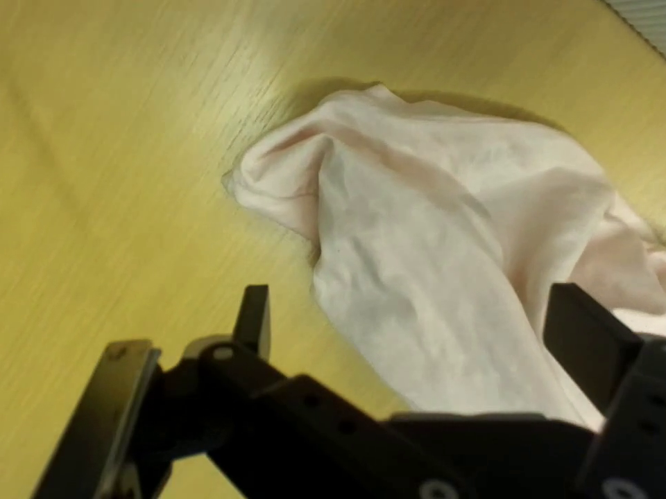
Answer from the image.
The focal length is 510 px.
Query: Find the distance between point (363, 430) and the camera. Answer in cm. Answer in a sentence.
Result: The camera is separated from point (363, 430) by 8.4cm.
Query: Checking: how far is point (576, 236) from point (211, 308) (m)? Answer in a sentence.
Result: In the real scene, point (576, 236) and point (211, 308) are separated by 0.237m, point to point.
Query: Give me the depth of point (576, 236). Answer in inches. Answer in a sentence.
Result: Relative to the camera, point (576, 236) sits at a depth of 11.8in.
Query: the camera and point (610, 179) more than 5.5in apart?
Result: Yes.
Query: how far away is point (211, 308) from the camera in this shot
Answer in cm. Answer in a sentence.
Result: Measured from the camera, point (211, 308) is 35.3cm away.
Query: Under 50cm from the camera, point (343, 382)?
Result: Yes.
